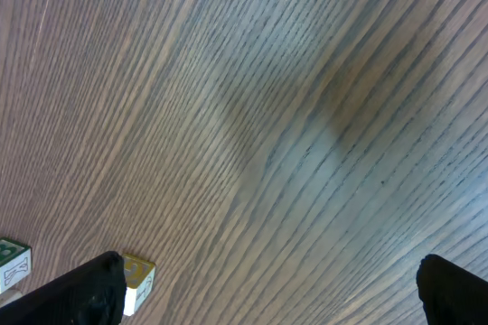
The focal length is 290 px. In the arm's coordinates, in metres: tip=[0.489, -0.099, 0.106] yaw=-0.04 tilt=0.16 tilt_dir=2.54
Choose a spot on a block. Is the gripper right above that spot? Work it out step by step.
Block: pixel (11, 252)
Going straight down, the gripper lands at: (300, 158)
Offset right in the image ~ -0.253 m
Offset up in the image ~ -0.100 m
Image right, in the arm's axes = (cos(yaw), sin(yaw)) = (cos(-0.04), sin(-0.04)) = (0.999, -0.040)
Image up, in the arm's axes = (-sin(yaw), cos(yaw)) = (0.040, 0.999)
Move = offset right * image right + offset up * image up = -0.253 * (0.999, -0.040) + (-0.100) * (0.040, 0.999) = (-0.257, -0.090) m
Goal = tip + move = (0.489, -0.099) + (-0.257, -0.090) = (0.232, -0.189) m
Distance to move = sqrt((-0.257)**2 + (-0.090)**2) = 0.272 m
Lined up (within 0.02 m)? 0.272 >= 0.02, so no
